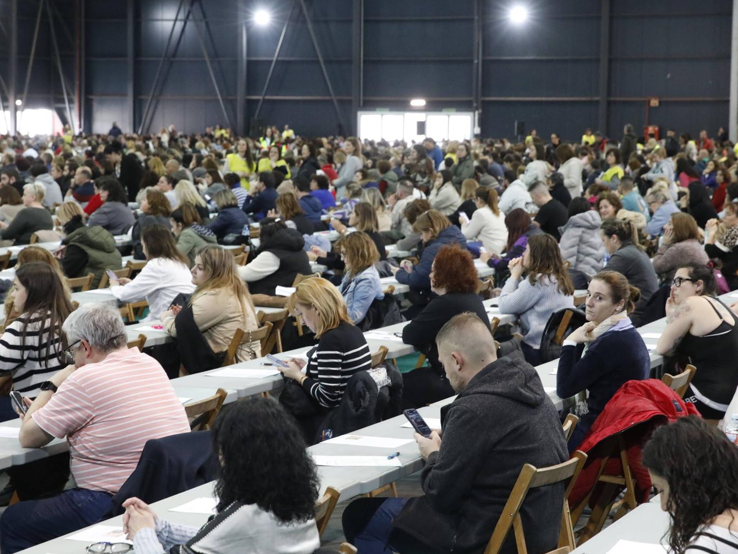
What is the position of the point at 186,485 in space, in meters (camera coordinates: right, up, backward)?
(-0.57, -0.65, -3.70)

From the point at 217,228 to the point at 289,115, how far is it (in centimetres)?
1913

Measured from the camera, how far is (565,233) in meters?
8.80

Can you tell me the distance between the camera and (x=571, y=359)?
4870mm

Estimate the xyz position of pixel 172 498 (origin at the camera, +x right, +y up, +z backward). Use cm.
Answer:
(-60, -67, -358)

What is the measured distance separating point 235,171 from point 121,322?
44.3ft

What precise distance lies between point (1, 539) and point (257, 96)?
26485mm

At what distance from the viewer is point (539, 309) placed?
264 inches

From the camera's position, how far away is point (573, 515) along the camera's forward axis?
4.35 meters

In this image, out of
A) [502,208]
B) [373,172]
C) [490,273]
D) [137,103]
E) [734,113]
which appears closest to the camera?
[490,273]

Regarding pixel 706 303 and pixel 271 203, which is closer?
pixel 706 303

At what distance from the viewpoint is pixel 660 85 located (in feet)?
87.3

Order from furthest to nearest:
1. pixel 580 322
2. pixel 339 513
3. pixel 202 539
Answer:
pixel 580 322
pixel 339 513
pixel 202 539

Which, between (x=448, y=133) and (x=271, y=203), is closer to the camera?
(x=271, y=203)

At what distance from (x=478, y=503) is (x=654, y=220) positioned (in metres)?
7.71

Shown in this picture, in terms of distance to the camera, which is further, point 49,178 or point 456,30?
point 456,30

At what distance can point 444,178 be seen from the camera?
45.6ft

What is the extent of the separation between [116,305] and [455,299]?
8.68 ft

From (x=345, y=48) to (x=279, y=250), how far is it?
21.5 meters

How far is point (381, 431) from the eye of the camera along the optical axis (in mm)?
4615

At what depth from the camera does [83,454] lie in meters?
4.01

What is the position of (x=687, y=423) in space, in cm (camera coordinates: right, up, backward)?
(73, -33, -270)

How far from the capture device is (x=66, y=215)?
9.02 metres
